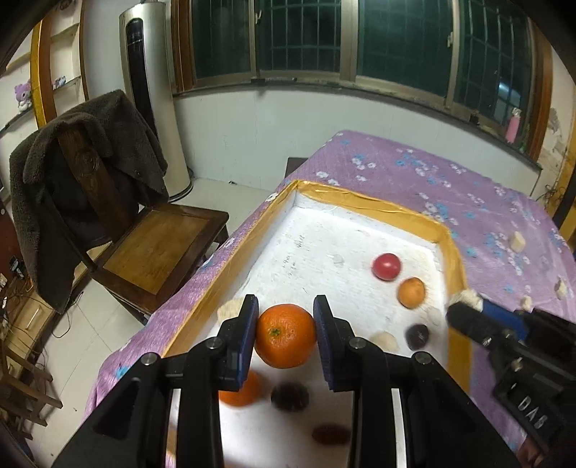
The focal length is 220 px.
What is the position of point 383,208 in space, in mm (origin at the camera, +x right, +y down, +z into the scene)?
(124, -44, 259)

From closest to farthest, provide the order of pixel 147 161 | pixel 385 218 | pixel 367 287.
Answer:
pixel 367 287, pixel 385 218, pixel 147 161

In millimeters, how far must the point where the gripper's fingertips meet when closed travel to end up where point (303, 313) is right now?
25

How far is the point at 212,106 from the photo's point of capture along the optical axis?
133.9 centimetres

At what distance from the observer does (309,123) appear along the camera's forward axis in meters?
1.197

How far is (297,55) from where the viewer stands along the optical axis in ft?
3.569

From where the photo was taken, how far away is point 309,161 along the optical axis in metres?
0.423

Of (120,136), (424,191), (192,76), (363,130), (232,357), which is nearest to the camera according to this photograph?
(232,357)

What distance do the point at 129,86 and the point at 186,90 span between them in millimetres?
484

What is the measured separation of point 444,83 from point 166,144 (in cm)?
190.3

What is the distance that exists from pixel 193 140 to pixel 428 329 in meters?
1.957

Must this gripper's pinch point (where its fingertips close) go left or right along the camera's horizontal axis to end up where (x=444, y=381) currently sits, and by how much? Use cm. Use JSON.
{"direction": "right", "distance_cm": 5.1}

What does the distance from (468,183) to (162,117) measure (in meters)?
1.752

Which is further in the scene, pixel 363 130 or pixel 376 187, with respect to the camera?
pixel 363 130

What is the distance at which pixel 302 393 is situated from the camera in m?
0.141

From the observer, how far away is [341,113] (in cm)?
108.0

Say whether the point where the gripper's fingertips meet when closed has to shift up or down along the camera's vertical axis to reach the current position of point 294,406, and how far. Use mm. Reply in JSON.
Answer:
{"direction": "down", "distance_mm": 88}

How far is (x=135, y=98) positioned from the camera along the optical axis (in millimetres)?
1001

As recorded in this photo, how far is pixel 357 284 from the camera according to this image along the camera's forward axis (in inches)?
8.49

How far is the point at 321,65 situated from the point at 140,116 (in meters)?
1.128

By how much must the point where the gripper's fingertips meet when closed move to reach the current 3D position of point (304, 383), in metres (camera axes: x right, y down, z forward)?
(0.015, 0.075, 0.017)

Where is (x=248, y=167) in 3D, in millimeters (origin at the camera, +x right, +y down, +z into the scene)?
(-283, -580, 1610)

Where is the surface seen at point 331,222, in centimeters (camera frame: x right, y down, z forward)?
(5.8, -2.6, 28.1)

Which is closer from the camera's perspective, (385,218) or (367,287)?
(367,287)

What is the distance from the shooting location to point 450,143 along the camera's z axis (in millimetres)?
887

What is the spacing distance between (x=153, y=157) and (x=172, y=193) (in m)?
1.048

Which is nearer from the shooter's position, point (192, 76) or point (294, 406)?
point (294, 406)
